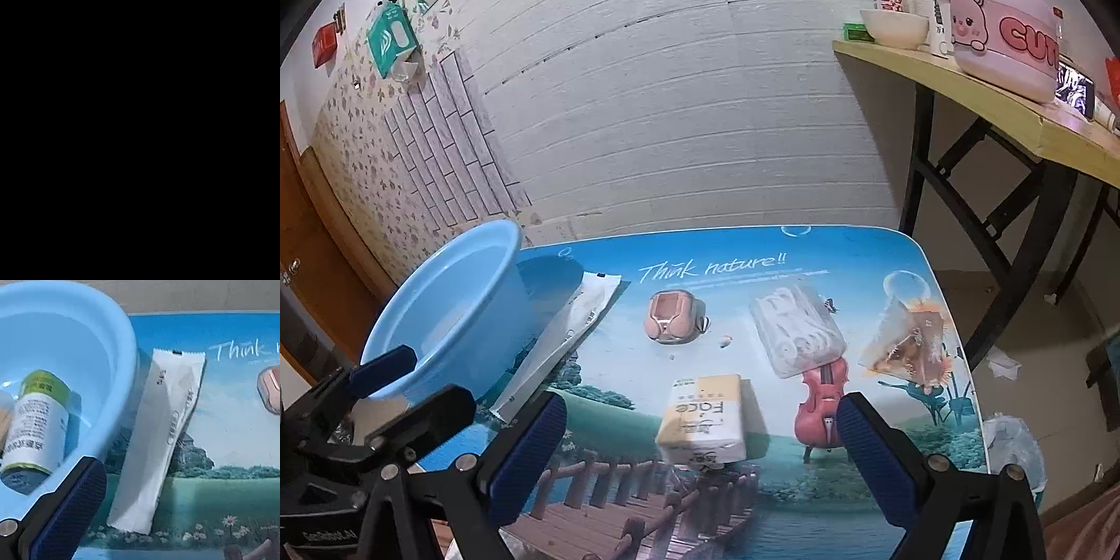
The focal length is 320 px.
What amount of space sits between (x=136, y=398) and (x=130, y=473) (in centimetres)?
8.8

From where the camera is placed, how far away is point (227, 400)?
0.286 metres

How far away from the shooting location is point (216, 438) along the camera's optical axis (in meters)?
0.262

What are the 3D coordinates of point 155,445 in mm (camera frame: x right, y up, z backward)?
(12, -20, -250)

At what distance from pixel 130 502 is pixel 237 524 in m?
0.077

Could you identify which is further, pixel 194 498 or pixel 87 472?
pixel 194 498

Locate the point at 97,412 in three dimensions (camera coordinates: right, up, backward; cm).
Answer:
(-3.8, 0.6, -28.1)

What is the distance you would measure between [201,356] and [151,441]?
0.111 meters

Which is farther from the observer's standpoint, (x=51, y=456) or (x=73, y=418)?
(x=73, y=418)

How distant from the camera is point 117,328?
214 millimetres

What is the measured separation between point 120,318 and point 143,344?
0.134 meters

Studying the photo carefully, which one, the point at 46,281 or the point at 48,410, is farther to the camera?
the point at 46,281

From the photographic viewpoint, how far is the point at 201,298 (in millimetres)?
818

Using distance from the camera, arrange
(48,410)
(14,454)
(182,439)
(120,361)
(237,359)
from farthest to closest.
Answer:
(237,359), (182,439), (48,410), (14,454), (120,361)

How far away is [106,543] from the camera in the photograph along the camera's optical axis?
0.220 meters

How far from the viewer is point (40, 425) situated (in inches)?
9.24

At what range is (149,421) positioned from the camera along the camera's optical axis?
0.871 ft

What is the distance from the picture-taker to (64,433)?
0.835 feet

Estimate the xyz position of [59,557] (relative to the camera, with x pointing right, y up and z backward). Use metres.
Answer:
(-0.025, -0.039, -0.084)

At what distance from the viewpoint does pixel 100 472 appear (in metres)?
0.112

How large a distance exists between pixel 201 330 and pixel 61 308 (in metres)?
0.169

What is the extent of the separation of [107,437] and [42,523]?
0.081 m

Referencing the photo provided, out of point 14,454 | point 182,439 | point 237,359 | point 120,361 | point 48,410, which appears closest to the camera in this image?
point 120,361
